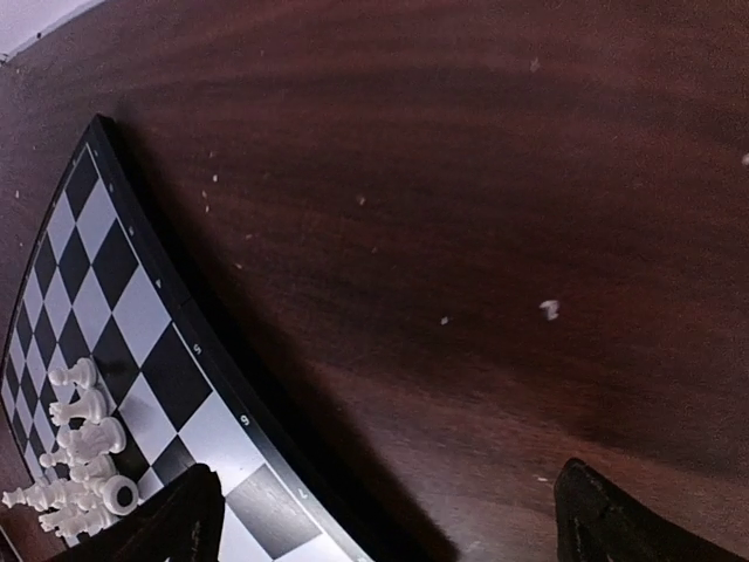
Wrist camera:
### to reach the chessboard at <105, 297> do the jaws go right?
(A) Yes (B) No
B

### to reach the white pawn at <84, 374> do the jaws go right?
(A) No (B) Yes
A

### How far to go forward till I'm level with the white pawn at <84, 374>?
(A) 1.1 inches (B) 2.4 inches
B

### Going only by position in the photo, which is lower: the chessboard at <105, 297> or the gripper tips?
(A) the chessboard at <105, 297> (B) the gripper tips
B

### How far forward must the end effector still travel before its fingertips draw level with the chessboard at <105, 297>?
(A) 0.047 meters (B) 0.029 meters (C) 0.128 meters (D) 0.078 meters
D

